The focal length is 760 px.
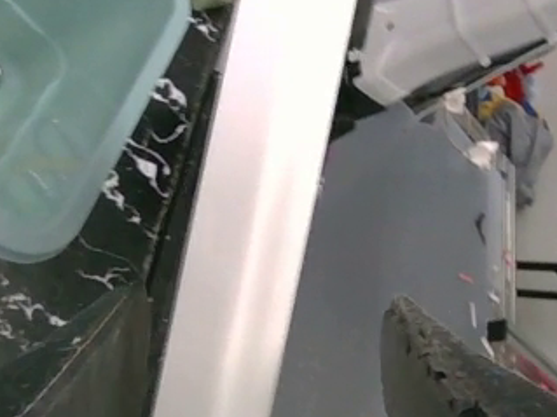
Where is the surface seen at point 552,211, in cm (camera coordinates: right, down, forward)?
(98.3, 1.3, 271.3)

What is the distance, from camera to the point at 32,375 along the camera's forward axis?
0.097 m

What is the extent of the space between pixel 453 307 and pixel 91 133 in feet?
2.006

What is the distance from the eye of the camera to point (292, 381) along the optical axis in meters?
0.643

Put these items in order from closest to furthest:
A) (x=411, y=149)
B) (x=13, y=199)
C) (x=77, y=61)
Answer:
(x=13, y=199) < (x=77, y=61) < (x=411, y=149)

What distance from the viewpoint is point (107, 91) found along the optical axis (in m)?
0.431

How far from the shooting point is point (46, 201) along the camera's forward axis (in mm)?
364

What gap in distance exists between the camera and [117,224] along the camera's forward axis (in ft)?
1.796

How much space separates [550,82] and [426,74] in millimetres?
2632

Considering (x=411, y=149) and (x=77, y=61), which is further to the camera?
(x=411, y=149)

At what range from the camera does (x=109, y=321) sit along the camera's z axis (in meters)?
0.118

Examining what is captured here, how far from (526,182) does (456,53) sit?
2271mm

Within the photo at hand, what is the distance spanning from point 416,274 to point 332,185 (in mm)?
160

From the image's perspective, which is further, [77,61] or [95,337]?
[77,61]

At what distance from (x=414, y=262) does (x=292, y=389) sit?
277 millimetres

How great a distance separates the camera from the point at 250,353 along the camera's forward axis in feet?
0.381

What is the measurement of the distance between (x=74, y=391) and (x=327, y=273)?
63.8 cm

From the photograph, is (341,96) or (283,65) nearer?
(283,65)

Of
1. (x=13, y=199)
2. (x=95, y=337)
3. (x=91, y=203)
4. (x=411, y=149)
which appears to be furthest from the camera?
(x=411, y=149)

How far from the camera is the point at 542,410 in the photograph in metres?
0.087

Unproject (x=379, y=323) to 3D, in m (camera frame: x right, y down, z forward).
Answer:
(0.103, 0.117, 0.769)

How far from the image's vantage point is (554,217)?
2705 millimetres

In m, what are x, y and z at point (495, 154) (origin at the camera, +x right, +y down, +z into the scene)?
(0.313, -0.078, 1.096)
